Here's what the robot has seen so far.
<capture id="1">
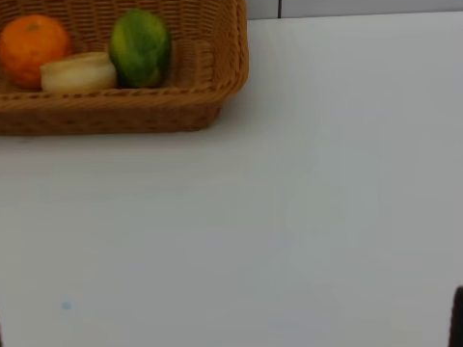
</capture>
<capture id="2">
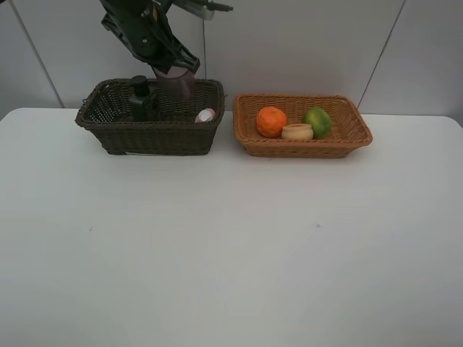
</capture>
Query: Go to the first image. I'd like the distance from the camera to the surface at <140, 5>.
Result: 63.2 centimeters
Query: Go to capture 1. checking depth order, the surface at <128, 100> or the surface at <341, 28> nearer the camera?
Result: the surface at <128, 100>
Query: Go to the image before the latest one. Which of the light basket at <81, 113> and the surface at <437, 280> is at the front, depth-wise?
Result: the surface at <437, 280>
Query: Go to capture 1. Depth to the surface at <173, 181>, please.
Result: 51.4 centimeters
